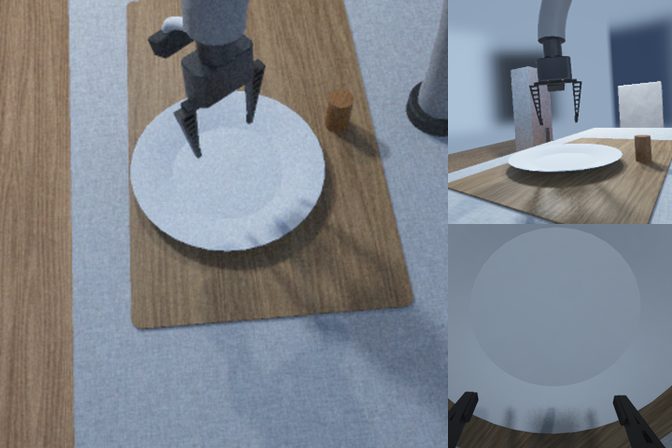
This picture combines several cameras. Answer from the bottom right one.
Looking through the camera, the plate seen at (552, 316) is about 0.189 metres away.
The distance from the camera to pixel (451, 253) comes out to 0.154 metres.
The depth of pixel (623, 427) is 0.270 metres.
Relative to the camera, pixel (461, 266) sits at a depth of 0.161 metres.
